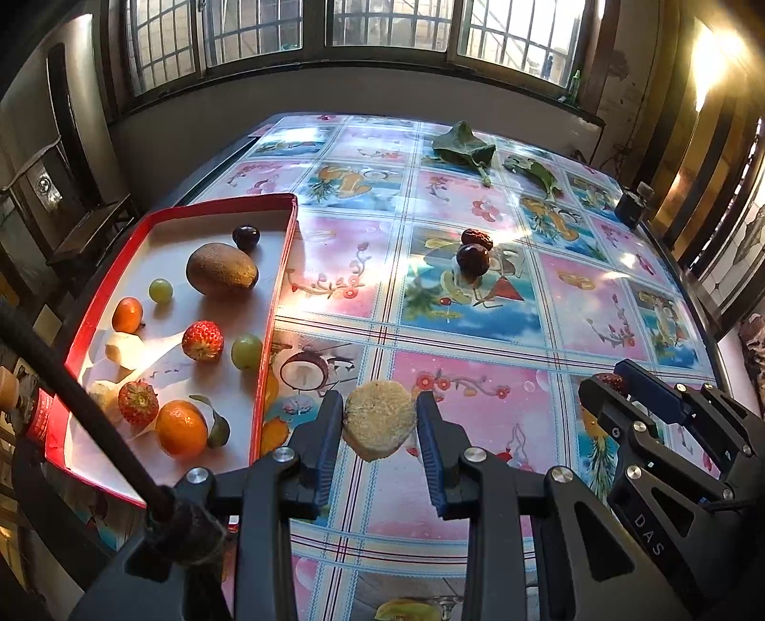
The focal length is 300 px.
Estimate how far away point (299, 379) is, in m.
0.186
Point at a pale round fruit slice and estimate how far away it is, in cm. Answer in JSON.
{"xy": [381, 414], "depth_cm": 10.7}
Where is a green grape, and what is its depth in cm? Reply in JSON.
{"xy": [248, 347], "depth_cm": 17.3}
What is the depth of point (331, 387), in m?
0.184
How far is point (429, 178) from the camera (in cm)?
36.0
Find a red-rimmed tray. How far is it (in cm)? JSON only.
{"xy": [160, 244], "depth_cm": 25.9}
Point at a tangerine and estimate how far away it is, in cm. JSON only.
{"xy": [181, 428], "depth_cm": 12.5}
